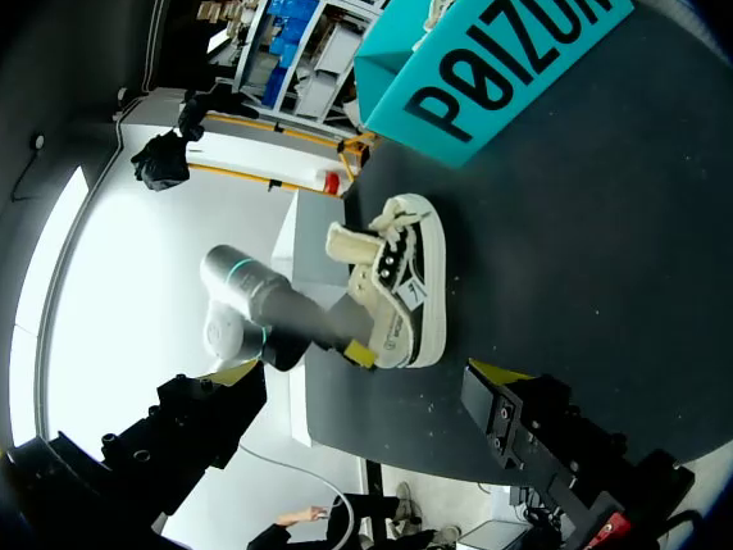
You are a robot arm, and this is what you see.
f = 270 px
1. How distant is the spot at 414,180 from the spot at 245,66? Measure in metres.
Best guess: 2.453 metres.
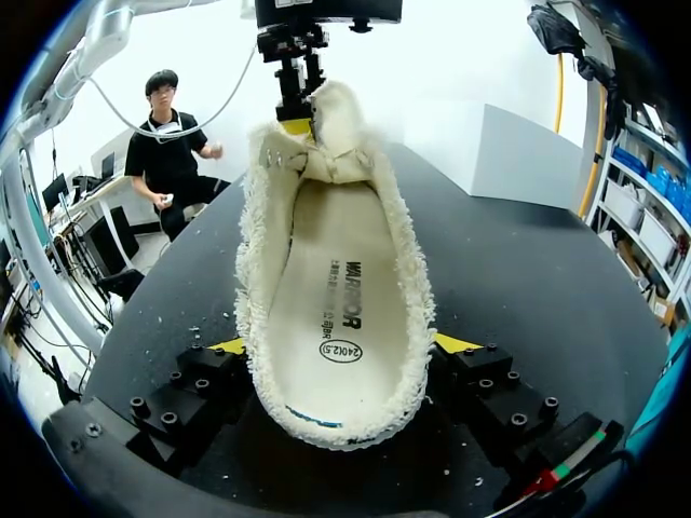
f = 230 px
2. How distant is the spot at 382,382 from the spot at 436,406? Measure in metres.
Best guess: 0.036 metres.
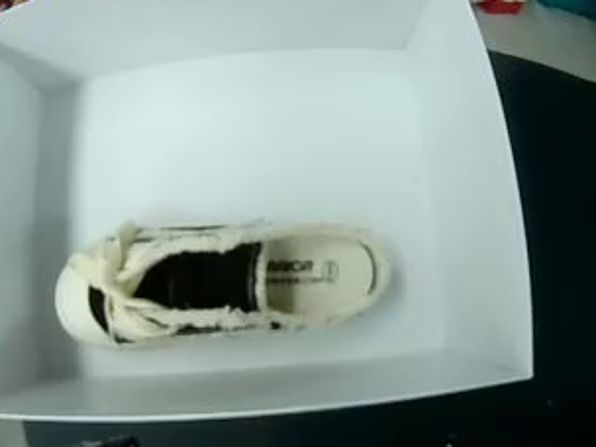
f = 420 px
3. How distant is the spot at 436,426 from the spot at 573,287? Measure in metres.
Best guess: 0.199 metres.
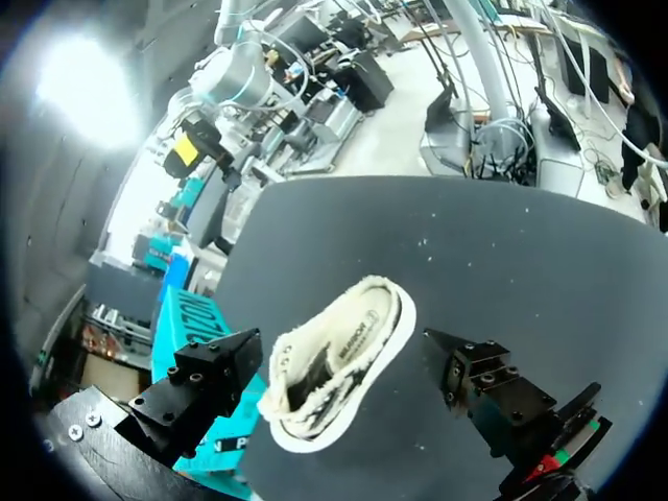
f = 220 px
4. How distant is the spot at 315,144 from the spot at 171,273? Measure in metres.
Best guess: 1.773 metres.
